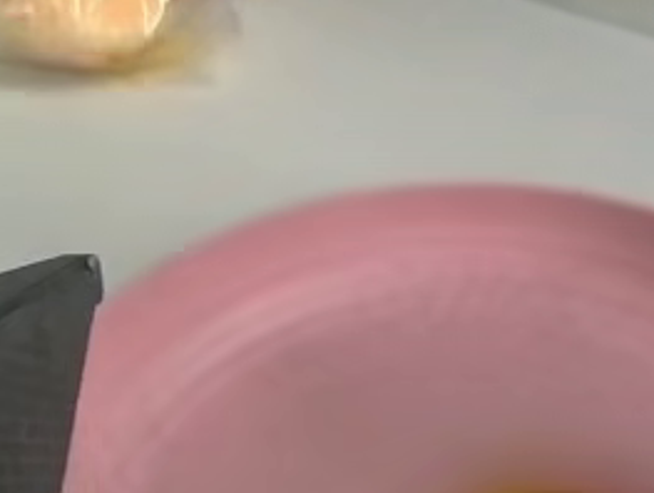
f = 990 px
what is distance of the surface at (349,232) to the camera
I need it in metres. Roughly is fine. 0.26 metres.
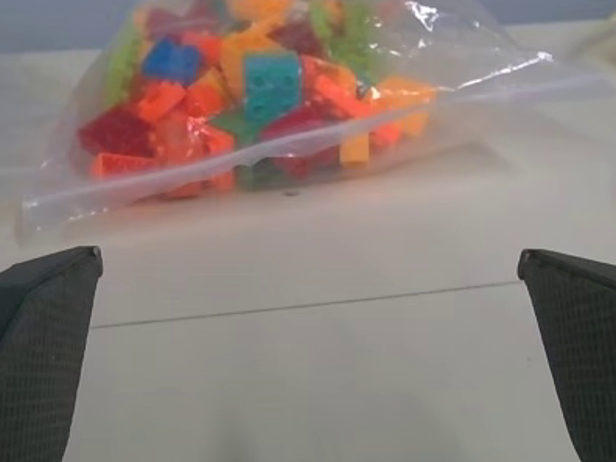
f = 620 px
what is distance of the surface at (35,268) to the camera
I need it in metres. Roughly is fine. 0.08 metres.
